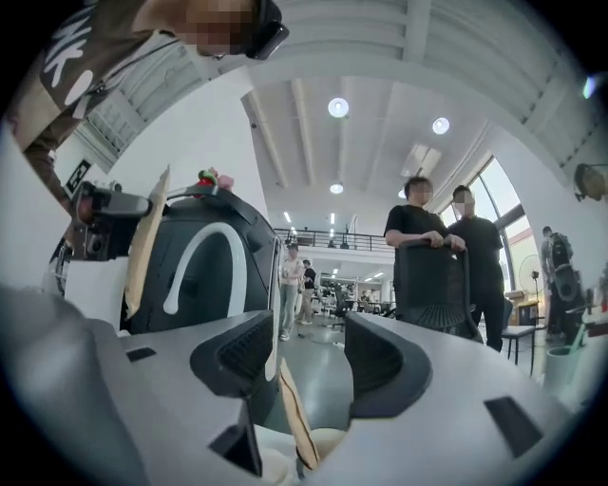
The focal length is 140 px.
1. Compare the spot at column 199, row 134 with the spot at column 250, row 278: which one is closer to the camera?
The spot at column 250, row 278
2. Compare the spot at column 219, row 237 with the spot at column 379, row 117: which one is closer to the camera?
The spot at column 219, row 237
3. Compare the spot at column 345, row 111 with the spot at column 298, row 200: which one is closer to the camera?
The spot at column 345, row 111
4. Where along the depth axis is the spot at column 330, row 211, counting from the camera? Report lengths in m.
6.49 m
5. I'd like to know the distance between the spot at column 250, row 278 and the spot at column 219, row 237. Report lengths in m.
0.19 m
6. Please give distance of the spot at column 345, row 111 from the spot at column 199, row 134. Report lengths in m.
3.58 m
